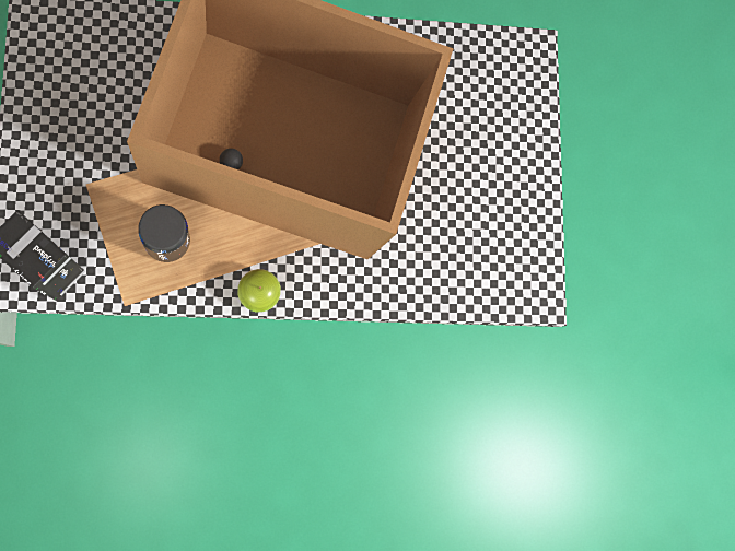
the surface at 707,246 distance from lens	247 centimetres
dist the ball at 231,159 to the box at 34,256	36 centimetres
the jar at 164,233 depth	117 centimetres
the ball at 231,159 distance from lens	128 centimetres
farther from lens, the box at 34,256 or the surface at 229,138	the surface at 229,138
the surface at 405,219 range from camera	136 centimetres
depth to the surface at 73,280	123 centimetres
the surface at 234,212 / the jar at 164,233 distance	15 centimetres
